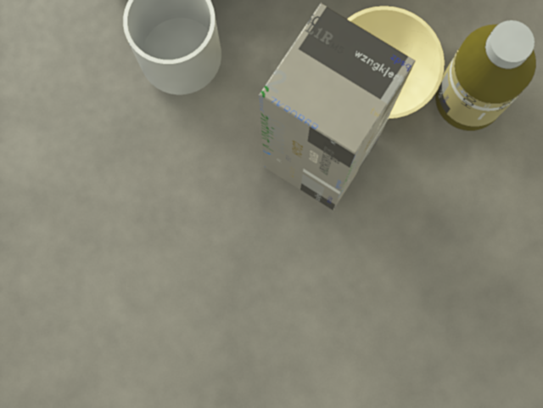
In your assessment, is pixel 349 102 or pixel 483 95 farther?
pixel 483 95

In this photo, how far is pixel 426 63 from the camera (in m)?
0.688

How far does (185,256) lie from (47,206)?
12.2 centimetres

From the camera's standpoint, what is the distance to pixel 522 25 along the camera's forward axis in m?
0.571

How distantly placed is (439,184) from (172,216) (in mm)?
221

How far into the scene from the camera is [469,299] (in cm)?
66.7

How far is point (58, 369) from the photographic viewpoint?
66.0cm

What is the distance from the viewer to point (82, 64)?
704 mm

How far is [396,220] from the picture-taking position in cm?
67.9

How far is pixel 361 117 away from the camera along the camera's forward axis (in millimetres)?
490

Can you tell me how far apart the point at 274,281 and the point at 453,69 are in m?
0.217

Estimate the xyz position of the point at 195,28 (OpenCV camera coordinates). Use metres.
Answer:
(-0.065, -0.149, 0.705)

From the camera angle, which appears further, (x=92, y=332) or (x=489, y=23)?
(x=489, y=23)

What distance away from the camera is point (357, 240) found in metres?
0.676

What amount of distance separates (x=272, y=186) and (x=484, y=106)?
0.591 ft

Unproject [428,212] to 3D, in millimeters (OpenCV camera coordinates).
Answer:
(128, 7, 680)

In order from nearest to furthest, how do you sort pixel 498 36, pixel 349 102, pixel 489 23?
1. pixel 349 102
2. pixel 498 36
3. pixel 489 23
